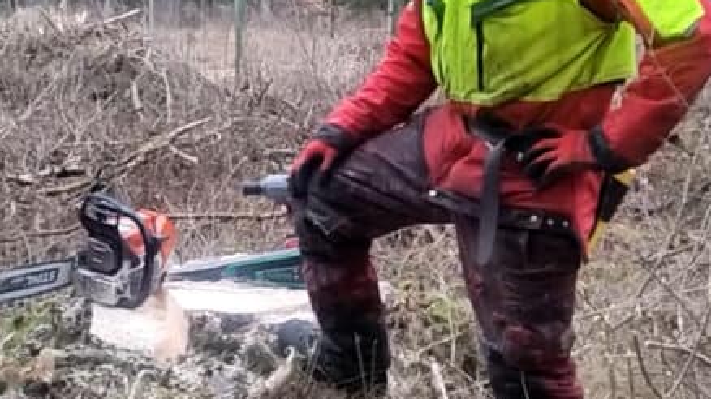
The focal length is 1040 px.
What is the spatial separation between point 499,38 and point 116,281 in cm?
151

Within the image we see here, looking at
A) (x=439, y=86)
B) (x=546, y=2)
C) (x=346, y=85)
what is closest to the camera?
(x=546, y=2)

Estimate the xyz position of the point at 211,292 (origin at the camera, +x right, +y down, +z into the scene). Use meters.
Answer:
(-0.51, 0.33, 3.70)

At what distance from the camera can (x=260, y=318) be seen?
343 centimetres

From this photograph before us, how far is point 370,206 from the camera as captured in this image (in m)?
2.89

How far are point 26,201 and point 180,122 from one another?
6.46 feet

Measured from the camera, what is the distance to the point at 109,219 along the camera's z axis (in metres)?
3.24

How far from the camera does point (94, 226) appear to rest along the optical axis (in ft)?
10.6

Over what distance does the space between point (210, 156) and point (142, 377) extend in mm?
3663

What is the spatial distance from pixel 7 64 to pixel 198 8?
15830mm

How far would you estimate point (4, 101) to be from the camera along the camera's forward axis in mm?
7484

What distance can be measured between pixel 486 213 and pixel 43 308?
1735 millimetres

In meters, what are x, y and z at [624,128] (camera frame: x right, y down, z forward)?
(0.59, -0.16, 2.35)

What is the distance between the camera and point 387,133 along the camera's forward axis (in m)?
2.95

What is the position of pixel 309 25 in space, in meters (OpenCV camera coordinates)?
(-0.45, -1.70, 10.08)

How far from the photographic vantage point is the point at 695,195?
6.39m

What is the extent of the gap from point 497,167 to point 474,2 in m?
0.40

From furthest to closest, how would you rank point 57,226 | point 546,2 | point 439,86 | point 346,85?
point 346,85 > point 57,226 > point 439,86 > point 546,2

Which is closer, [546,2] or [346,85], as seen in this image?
[546,2]

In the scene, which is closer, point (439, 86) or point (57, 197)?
point (439, 86)

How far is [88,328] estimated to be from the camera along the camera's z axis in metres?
3.38

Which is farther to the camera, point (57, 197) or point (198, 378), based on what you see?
point (57, 197)

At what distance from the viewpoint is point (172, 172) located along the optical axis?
6408 mm
